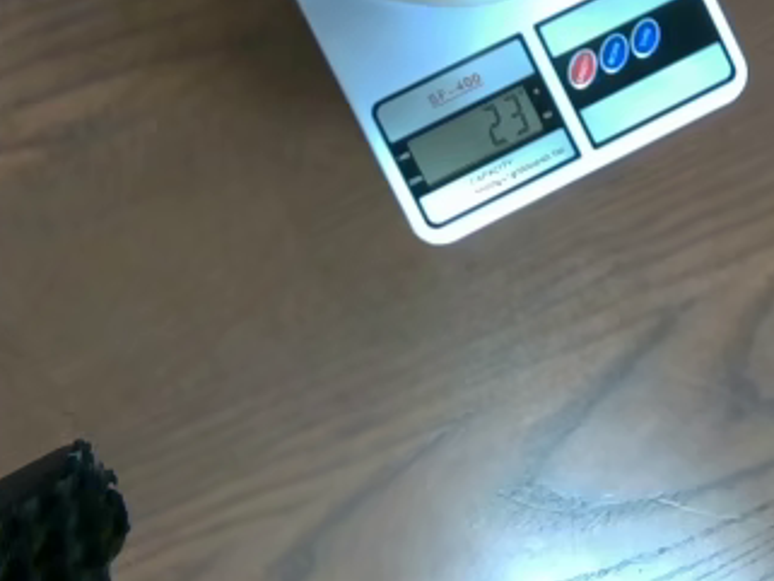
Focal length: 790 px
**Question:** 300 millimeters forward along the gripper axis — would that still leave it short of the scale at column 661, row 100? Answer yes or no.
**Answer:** no

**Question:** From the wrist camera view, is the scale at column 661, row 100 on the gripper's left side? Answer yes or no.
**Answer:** no

